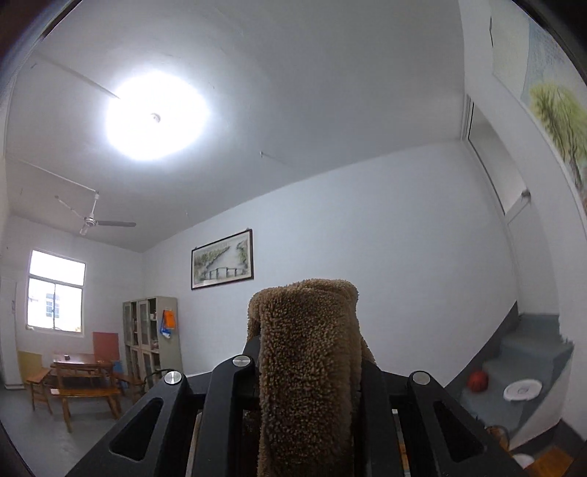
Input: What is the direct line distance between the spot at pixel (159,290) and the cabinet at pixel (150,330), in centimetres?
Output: around 88.0 centimetres
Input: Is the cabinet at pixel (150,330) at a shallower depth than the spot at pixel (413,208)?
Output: no
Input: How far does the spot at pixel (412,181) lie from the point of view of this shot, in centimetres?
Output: around 208.5 centimetres
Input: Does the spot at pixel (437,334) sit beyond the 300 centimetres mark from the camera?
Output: no
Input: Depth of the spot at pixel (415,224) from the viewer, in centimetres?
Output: around 200.0 centimetres
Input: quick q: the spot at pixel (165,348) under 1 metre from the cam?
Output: no
